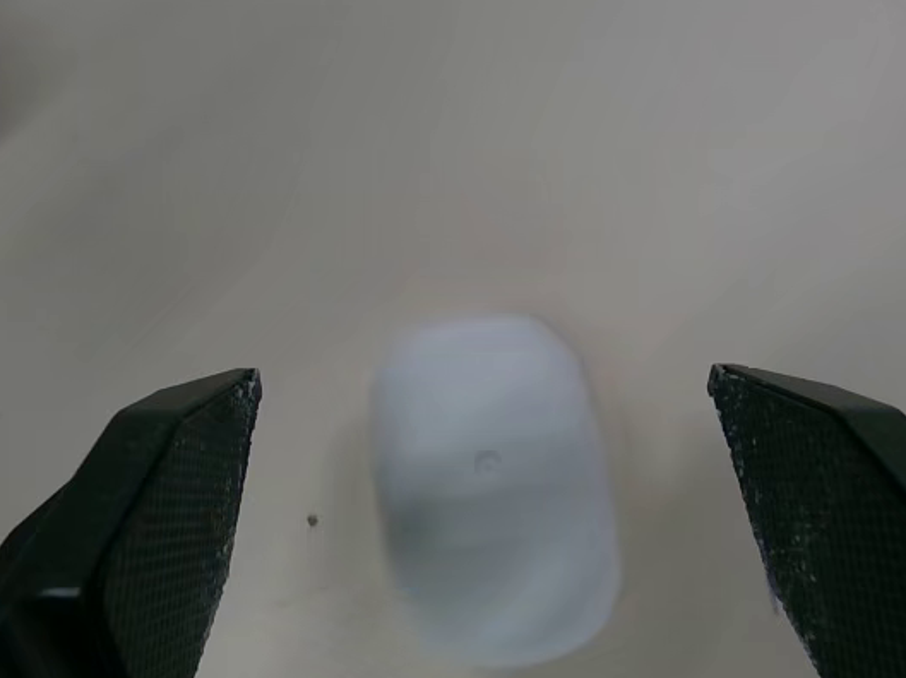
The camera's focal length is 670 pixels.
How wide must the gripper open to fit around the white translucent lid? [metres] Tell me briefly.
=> My estimate is 0.039 metres.
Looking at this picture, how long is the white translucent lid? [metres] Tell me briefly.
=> About 0.062 metres.
